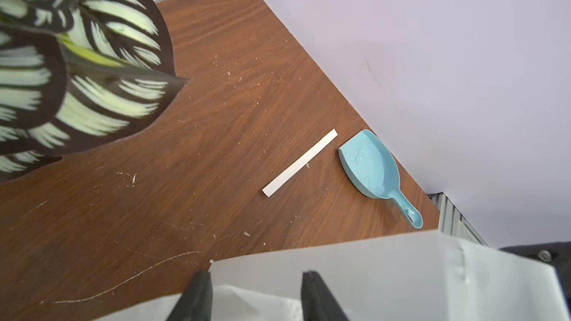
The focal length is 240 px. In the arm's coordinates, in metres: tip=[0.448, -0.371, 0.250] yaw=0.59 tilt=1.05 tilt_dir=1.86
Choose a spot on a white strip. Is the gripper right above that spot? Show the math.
White strip: pixel (318, 147)
Going straight down, the gripper lands at: (163, 282)
Error right in the image: about 0.245 m
Error up in the image: about 0.209 m
Image right, in the arm's axes = (cos(yaw), sin(yaw)) = (cos(0.59), sin(0.59)) = (0.831, 0.556)
Image up, in the arm's axes = (-sin(yaw), cos(yaw)) = (-0.556, 0.831)
Move = error right * image right + error up * image up = 0.245 * (0.831, 0.556) + 0.209 * (-0.556, 0.831) = (0.087, 0.310) m
Target = tip + move = (0.448, -0.371) + (0.087, 0.310) = (0.535, -0.061) m
Length of the move = sqrt(0.087^2 + 0.310^2) = 0.322 m
Lined up (within 0.02 m)? 0.322 >= 0.02, so no
